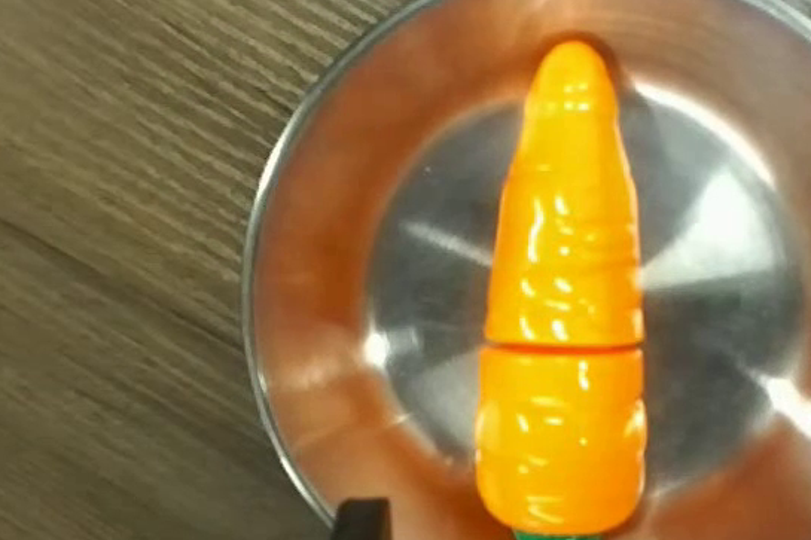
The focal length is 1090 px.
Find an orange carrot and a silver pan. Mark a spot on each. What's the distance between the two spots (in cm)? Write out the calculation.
Orange carrot: at (564, 278), depth ≈ 19.9 cm
Silver pan: at (732, 243), depth ≈ 22.8 cm
Offset across the image ≈ 3.9 cm
Depth offset = 22.8 − 19.9 = 2.9 cm
Distance = √(offset across the image² + depth offset²) = √(3.9² + 2.9²) = 4.9 cm
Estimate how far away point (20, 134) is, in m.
0.239
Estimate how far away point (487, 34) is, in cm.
21.3
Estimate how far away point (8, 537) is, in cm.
25.6
